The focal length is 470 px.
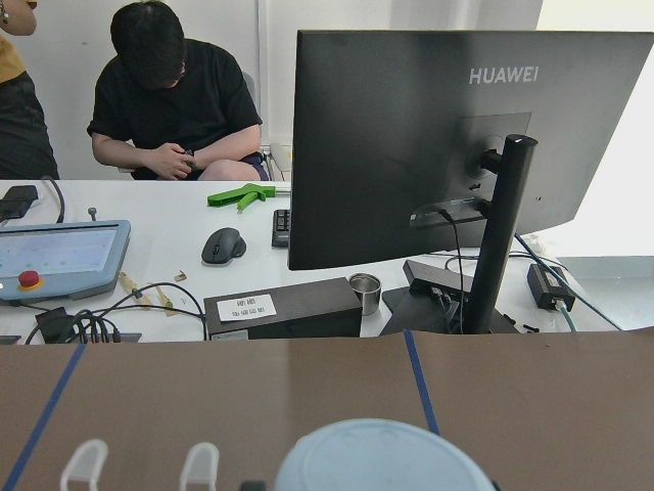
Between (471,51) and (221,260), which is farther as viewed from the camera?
(221,260)

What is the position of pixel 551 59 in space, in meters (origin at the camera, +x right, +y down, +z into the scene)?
(0.282, -0.233, 0.596)

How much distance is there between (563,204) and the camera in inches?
31.01

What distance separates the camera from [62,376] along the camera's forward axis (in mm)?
525

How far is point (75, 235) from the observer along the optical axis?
903 millimetres

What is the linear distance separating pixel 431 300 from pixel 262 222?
0.437m

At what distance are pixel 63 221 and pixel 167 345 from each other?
1.917ft

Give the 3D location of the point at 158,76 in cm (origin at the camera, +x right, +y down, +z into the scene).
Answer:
(-51.4, -50.9, 143.4)

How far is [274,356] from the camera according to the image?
0.566 metres

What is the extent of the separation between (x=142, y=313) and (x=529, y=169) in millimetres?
616

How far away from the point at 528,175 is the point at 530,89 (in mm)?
117

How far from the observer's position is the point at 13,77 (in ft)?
4.736

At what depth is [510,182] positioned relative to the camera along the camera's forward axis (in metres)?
0.587

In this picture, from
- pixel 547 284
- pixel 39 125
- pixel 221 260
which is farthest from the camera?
pixel 39 125

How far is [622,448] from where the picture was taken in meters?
0.478

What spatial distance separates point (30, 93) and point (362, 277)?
133.3cm

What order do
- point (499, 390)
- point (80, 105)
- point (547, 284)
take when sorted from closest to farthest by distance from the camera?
point (499, 390)
point (547, 284)
point (80, 105)

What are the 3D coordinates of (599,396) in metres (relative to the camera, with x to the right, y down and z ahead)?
(0.307, 0.173, 0.534)

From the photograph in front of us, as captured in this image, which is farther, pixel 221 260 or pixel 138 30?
pixel 138 30

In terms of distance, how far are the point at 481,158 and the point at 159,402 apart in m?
0.499

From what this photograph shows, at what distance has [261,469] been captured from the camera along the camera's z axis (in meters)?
0.444

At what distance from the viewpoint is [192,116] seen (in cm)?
155.6

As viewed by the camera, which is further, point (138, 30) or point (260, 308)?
point (138, 30)
